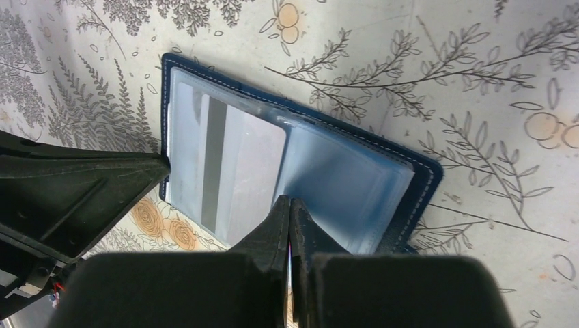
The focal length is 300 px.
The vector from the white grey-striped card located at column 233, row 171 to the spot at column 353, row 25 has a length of 9.8 centimetres.
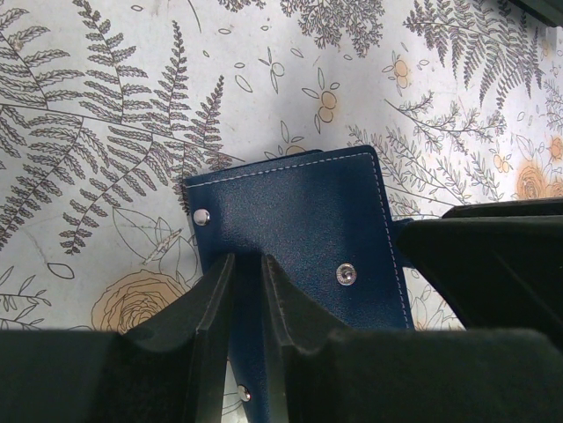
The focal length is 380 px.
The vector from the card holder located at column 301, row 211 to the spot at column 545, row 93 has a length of 27.4 centimetres.
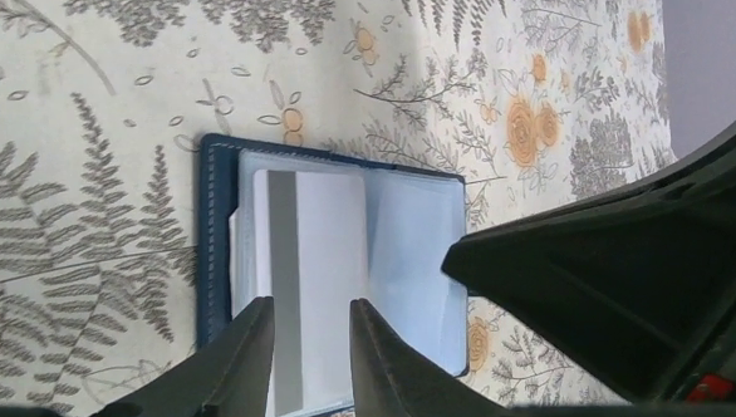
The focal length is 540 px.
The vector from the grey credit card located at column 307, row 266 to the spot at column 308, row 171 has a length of 3.5 centimetres.
